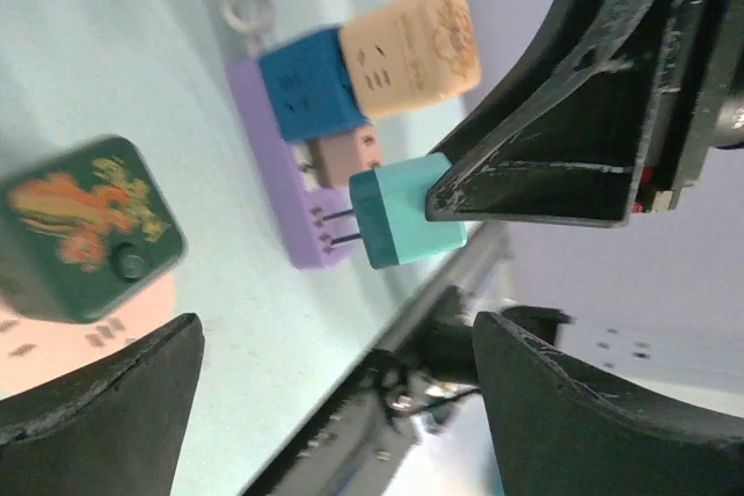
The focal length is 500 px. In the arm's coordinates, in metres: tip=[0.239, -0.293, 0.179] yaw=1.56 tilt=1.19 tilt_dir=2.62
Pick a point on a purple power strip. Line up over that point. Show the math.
Purple power strip: at (303, 205)
Going straight down, the gripper lands at: (107, 314)
Error right in the image ≈ 0.140 m
Error up in the image ≈ 0.073 m
Image right, in the arm's axes = (cos(yaw), sin(yaw)) = (cos(1.56), sin(1.56)) = (0.011, 1.000)
Image up, in the arm's axes = (-sin(yaw), cos(yaw)) = (-1.000, 0.011)
Move = error right × image right + error up × image up = 0.140 × (0.011, 1.000) + 0.073 × (-1.000, 0.011) = (-0.071, 0.141) m
Goal = tip + move = (0.239, -0.293) + (-0.071, 0.141) = (0.168, -0.152) m
Distance to move = √((-0.071)² + 0.141²) = 0.158 m
Lined up to begin with (within 0.02 m)? 0.158 ≥ 0.02, so no
